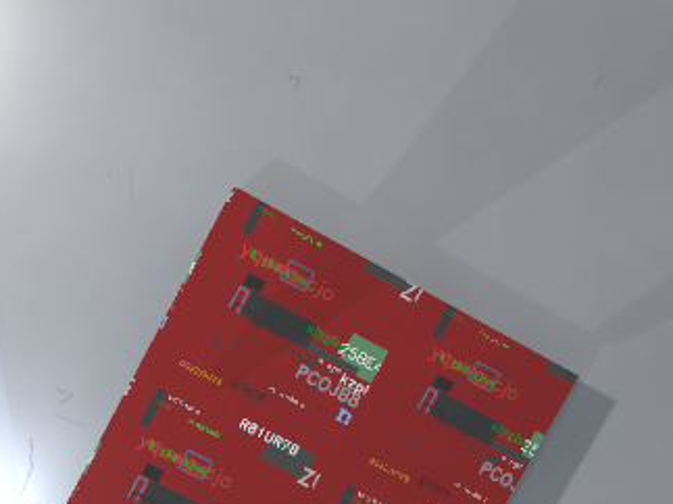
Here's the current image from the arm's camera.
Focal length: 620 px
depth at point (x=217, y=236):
18.5 cm.
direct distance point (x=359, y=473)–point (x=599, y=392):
8.8 cm.
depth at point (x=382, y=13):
20.5 cm.
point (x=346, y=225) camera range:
20.3 cm.
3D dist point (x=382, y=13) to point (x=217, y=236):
8.8 cm.
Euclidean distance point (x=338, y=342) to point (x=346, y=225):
3.9 cm.
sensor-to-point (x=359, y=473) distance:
18.8 cm.
